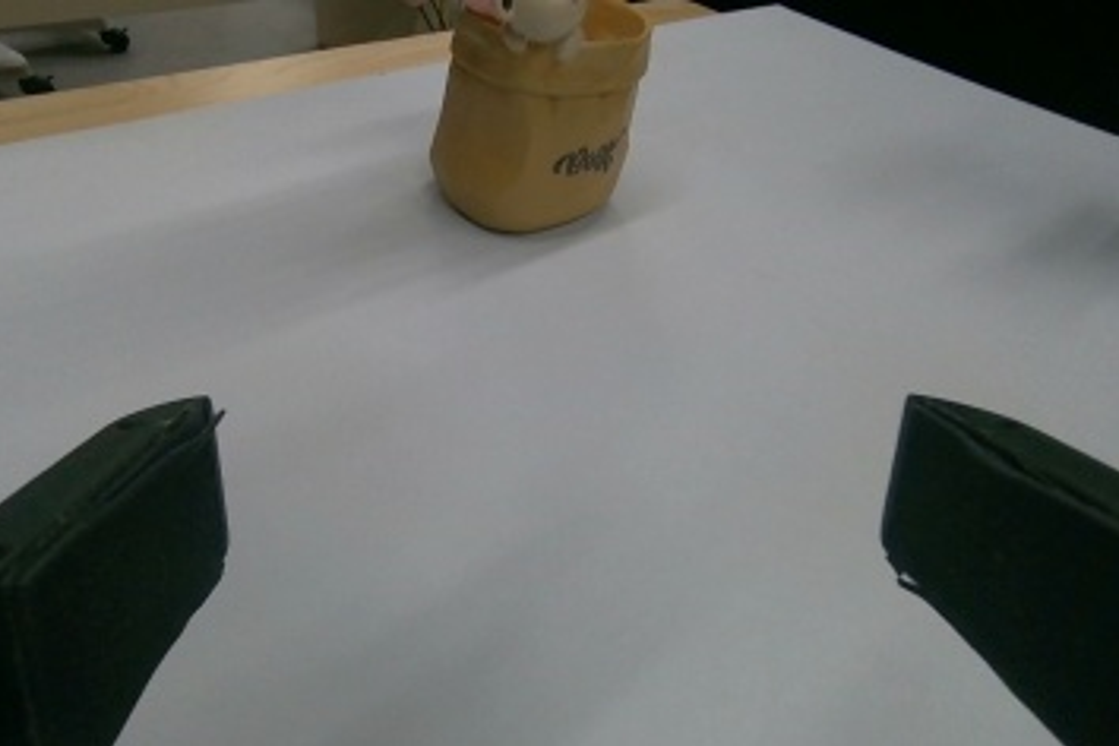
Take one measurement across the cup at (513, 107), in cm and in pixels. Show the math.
Real span ≈ 7.5 cm
Edge pixels: (443, 95), (627, 128)
Span in pixels = √((627 - 443)² + (128 - 95)²) = 187 px
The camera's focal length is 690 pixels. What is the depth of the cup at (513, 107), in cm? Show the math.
Depth = focal length · real span / span in pixels = 690 · 7.5 / 187 = 27.7 cm
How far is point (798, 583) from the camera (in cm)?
18.5
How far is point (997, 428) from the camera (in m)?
0.08
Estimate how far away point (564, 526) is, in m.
0.19
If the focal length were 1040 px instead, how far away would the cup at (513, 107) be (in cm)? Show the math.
Depth = focal length · real span / span in pixels = 1040 · 7.5 / 187 = 41.7 cm
